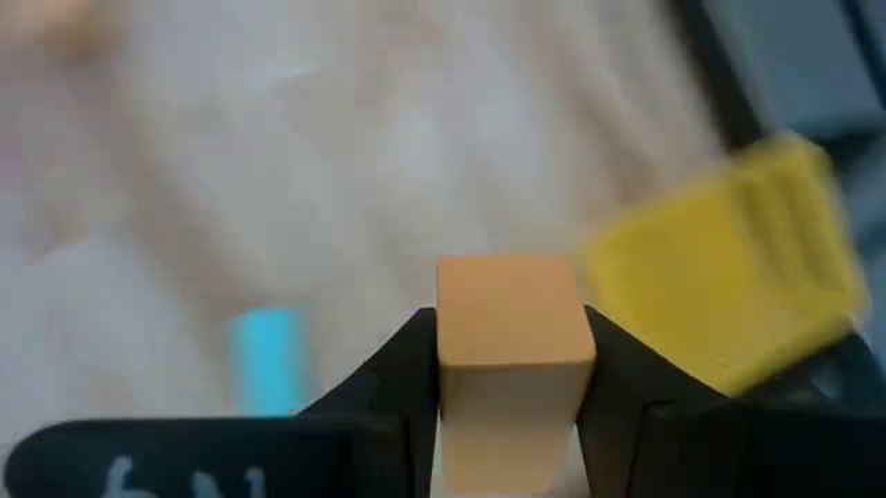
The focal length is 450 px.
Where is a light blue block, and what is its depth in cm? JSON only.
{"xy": [266, 361], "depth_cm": 24.4}
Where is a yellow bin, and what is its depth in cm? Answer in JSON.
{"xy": [720, 263], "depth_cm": 29.0}
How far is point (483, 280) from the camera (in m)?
0.09
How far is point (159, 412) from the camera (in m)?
0.23
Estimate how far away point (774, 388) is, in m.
0.29
